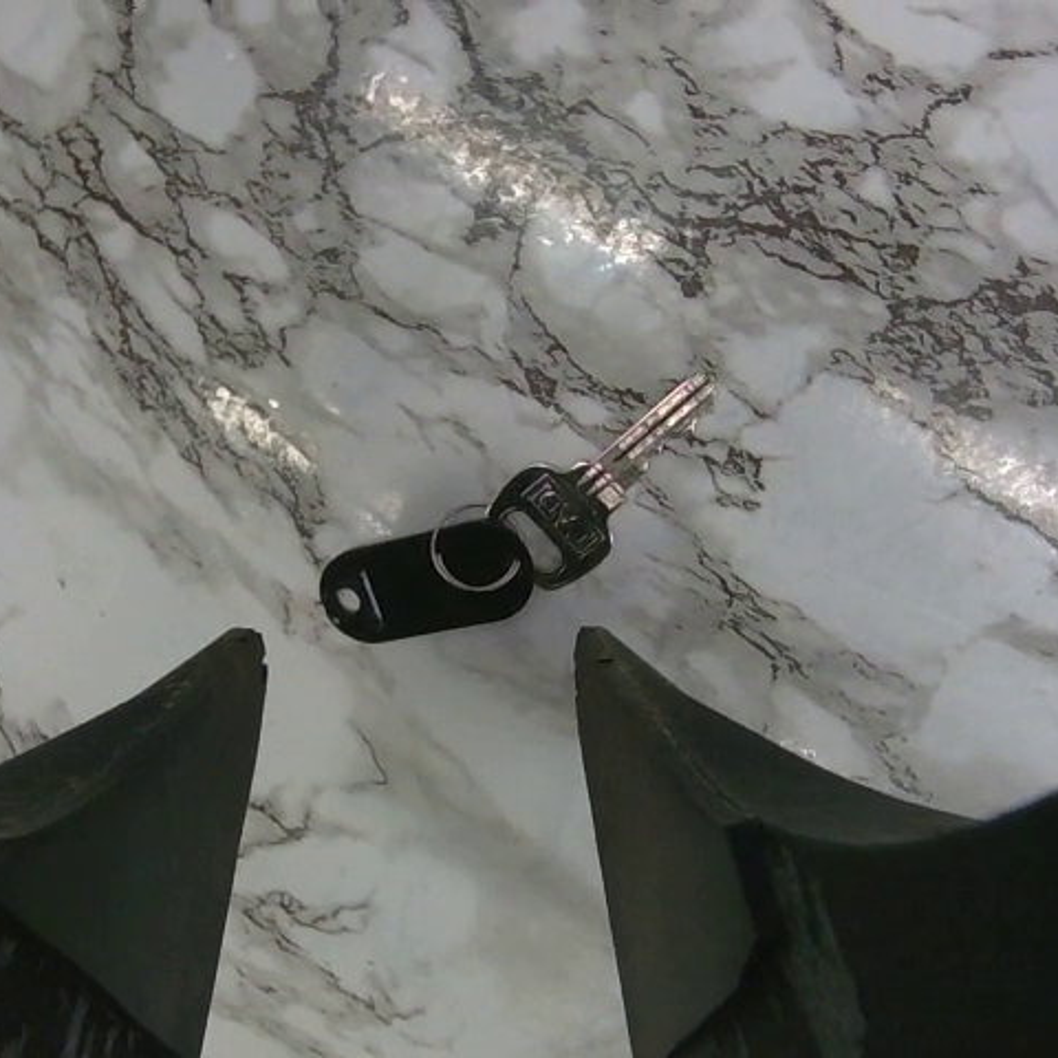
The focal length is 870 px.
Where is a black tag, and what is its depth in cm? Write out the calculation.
Pixel: (384, 594)
Opposite edges: (417, 534), (436, 631)
Size in the image = √((436 − 417)² + (631 − 534)²) = 99 px
Real size ≈ 2.2 cm
Depth = focal length × real size ÷ size in the image = 870 × 2.2 ÷ 99 = 19.3 cm
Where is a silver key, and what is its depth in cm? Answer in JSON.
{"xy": [569, 505], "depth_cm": 17.5}
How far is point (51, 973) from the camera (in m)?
0.069
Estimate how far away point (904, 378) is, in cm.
15.4
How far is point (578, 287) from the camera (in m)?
0.165
